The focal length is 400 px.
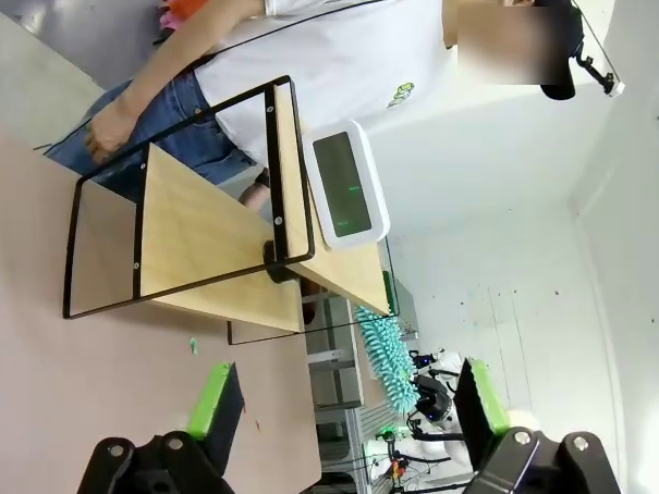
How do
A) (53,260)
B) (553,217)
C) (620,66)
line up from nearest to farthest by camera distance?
1. (53,260)
2. (620,66)
3. (553,217)

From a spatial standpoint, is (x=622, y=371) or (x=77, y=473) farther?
(x=622, y=371)

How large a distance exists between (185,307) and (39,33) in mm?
1788

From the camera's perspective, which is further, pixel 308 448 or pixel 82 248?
pixel 308 448

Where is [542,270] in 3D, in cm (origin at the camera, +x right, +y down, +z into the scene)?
(193.8, 20.2, 322.5)

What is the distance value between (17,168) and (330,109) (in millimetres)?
558

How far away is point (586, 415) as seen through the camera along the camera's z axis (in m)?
2.721

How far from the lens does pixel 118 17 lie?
1847mm

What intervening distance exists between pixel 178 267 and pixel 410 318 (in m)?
2.322

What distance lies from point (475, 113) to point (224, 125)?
71.16 inches

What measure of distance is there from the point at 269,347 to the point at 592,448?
36.19 inches

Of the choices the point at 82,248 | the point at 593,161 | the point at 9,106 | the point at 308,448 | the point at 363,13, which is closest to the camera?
the point at 82,248

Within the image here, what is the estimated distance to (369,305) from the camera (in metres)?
0.576

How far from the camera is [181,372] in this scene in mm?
626

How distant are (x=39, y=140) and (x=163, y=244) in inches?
53.25

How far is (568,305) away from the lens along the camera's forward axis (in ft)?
10.018

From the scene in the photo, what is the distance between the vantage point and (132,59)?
196.7cm

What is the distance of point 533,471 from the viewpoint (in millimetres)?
81

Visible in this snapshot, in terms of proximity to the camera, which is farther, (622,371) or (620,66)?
(622,371)

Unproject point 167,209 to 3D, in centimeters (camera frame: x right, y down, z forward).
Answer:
(-20.2, -4.8, 46.3)

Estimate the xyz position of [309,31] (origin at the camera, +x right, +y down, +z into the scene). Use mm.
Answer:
(-33, -379, 621)

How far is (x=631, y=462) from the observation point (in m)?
2.275

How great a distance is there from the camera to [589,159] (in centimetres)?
252.8
